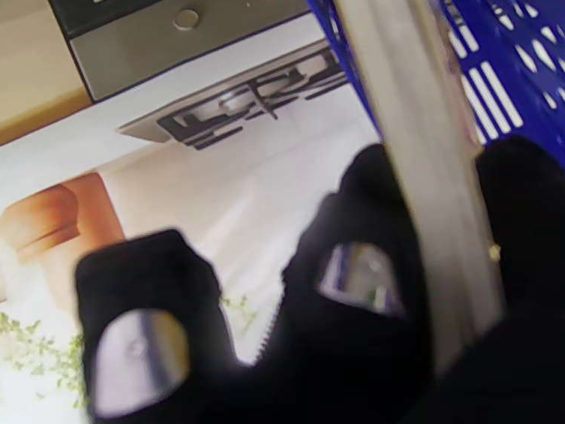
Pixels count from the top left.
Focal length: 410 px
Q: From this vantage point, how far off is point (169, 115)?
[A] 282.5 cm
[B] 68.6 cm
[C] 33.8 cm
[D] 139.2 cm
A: C
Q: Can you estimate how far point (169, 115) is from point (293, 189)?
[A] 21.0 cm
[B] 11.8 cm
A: B
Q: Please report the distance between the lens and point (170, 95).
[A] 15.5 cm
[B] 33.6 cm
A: B
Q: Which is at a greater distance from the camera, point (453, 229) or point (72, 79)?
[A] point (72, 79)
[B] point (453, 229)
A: A
